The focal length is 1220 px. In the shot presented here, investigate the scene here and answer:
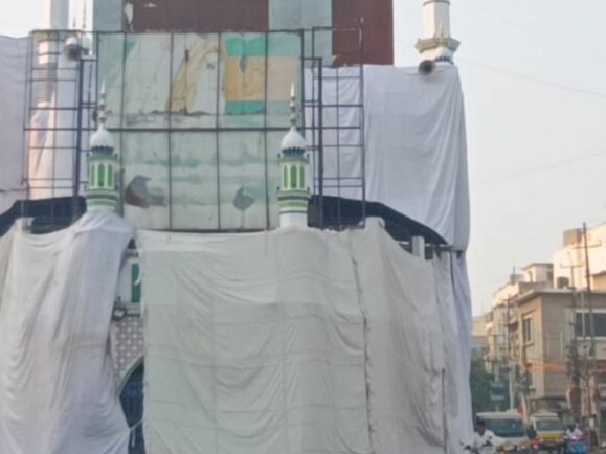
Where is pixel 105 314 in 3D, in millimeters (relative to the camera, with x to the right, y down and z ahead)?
(-3674, 1625, 22559)

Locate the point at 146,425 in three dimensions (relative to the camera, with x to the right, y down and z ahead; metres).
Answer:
(-2.82, 3.57, 21.91)

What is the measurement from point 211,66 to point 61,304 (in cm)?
777

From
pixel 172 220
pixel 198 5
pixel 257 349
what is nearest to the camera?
pixel 257 349

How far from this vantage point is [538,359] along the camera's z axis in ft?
259

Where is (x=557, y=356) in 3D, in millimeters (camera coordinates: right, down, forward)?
(15990, 8131, 77910)

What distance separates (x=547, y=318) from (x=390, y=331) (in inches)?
2173

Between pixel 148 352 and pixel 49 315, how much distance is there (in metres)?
2.28

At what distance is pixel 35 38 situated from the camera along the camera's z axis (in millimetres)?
31955

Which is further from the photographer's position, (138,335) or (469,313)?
(469,313)

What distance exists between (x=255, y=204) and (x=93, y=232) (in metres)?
6.00

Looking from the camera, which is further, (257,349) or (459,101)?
(459,101)

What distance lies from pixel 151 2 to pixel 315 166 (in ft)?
36.0

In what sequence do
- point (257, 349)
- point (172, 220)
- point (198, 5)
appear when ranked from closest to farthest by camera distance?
point (257, 349) < point (172, 220) < point (198, 5)

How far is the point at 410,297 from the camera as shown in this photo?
26.4 m

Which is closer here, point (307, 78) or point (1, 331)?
point (1, 331)

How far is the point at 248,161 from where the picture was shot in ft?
92.3

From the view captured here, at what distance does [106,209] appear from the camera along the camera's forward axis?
77.6 ft

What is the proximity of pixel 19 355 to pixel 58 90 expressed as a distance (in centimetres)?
955

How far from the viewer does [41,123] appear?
102 ft

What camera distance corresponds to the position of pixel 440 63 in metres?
32.5

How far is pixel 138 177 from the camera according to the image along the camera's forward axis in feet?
90.2

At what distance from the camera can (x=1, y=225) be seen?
98.6ft
